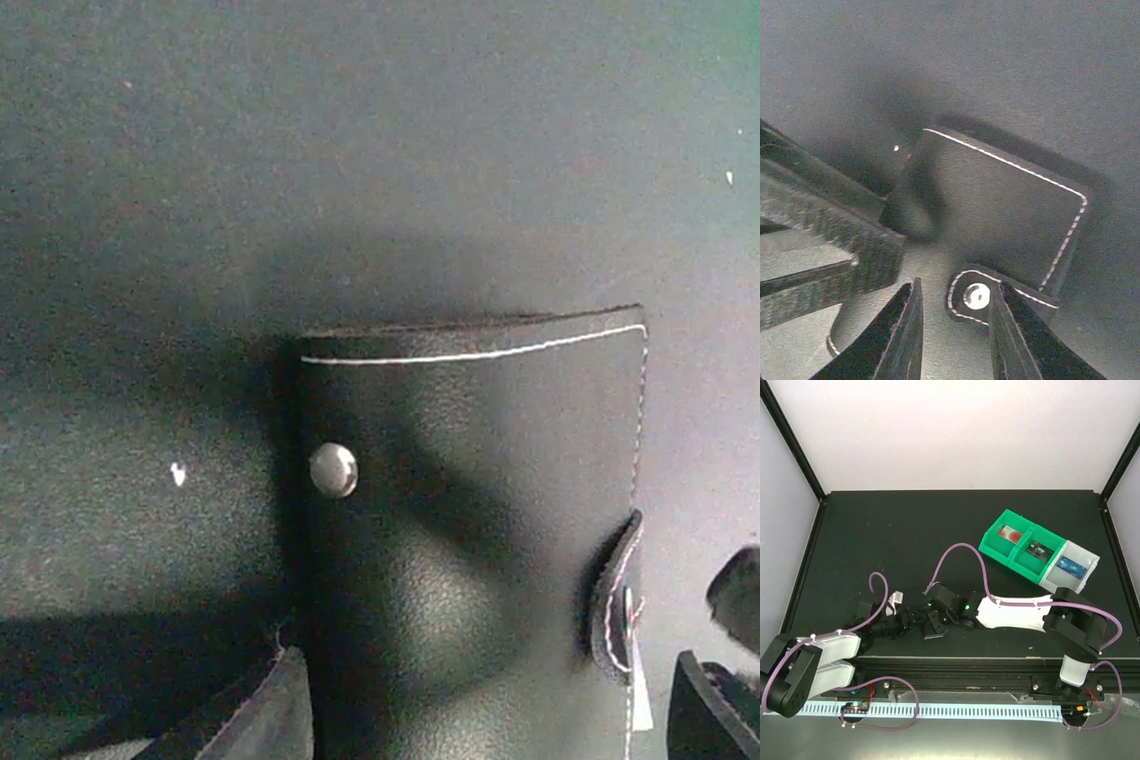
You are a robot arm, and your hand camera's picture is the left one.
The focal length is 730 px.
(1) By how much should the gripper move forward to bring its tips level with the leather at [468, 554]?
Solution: 0.7 centimetres
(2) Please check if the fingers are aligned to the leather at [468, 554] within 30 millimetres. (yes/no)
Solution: yes
